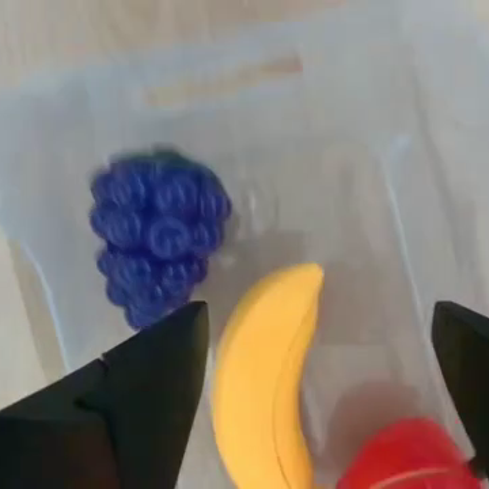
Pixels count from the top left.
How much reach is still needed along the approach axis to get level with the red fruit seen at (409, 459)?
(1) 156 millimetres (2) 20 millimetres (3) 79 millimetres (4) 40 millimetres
2
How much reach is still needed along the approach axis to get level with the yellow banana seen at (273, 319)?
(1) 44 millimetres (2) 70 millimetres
1
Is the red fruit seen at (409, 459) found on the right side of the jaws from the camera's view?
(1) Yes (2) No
1
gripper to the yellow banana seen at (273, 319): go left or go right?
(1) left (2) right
1
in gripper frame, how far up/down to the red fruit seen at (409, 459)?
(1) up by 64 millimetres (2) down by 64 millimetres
2
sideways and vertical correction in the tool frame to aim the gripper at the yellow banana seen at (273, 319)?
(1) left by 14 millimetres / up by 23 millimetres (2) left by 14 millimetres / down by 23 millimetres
2
